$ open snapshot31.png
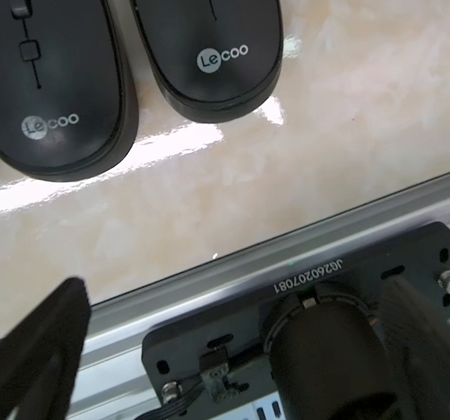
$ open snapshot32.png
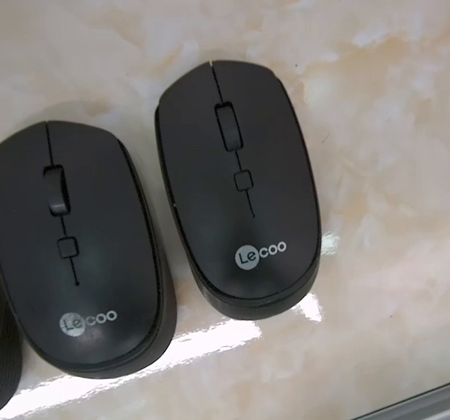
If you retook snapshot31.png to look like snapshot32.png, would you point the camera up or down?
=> Up.
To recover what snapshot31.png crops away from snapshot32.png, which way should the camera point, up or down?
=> Up.
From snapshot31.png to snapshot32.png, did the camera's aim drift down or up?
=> Up.
